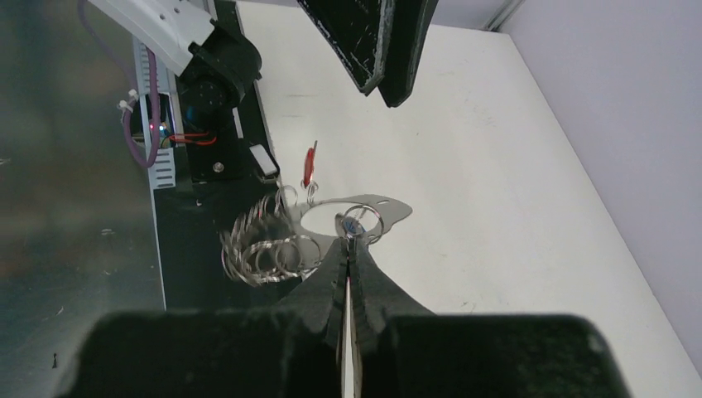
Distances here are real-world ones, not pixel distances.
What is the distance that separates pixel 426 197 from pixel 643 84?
50.2 centimetres

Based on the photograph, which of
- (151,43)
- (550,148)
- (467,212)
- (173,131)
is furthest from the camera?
(550,148)

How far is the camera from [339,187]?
1.795 feet

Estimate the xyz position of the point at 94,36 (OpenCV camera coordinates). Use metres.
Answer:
(-0.366, -0.235, 0.504)

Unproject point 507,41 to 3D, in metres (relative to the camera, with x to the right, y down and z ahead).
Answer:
(0.403, -0.417, 0.920)

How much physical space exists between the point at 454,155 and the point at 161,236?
50.4 centimetres

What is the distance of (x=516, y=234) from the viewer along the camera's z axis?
2.115ft

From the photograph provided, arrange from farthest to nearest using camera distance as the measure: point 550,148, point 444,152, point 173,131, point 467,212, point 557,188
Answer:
point 550,148, point 557,188, point 444,152, point 467,212, point 173,131

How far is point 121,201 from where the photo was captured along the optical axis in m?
0.43

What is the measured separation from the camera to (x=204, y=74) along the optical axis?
0.40 meters

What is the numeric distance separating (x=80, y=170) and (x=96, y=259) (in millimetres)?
116

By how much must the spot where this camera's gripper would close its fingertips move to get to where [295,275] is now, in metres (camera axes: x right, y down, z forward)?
(-0.072, 0.078, 0.317)

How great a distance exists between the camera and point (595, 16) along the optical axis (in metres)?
0.75

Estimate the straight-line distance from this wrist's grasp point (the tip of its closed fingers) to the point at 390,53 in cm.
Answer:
10.6

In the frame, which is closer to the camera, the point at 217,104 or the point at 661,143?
the point at 217,104

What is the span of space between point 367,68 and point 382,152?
0.44 metres

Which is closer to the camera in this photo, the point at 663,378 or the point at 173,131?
the point at 173,131

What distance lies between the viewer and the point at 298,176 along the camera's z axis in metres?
0.53

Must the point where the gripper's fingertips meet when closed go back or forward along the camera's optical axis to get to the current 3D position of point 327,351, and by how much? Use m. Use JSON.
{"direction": "back", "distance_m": 0.104}

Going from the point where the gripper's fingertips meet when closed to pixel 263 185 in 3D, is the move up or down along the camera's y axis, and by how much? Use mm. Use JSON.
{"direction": "up", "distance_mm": 42}

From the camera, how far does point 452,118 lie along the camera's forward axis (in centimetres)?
71.0

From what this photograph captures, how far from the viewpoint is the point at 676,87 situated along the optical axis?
64.6 centimetres

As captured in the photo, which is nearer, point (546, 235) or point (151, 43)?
point (151, 43)

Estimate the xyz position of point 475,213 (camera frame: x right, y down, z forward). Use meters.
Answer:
(0.219, 0.020, 0.629)

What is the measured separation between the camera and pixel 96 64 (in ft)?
1.61

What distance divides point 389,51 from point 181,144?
0.39m

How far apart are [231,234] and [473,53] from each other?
2.314 ft
